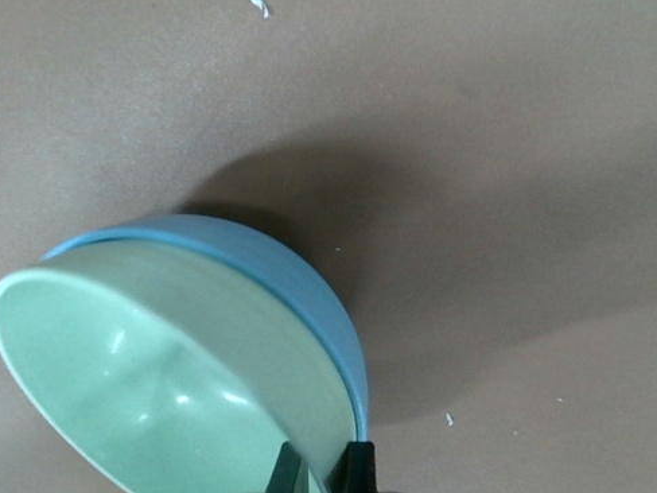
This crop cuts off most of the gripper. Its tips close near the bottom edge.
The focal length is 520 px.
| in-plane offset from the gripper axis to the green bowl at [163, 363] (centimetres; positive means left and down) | +6.8, -2.1 |
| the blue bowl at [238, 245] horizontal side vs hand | left |
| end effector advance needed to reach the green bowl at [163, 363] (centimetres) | 5.0 |
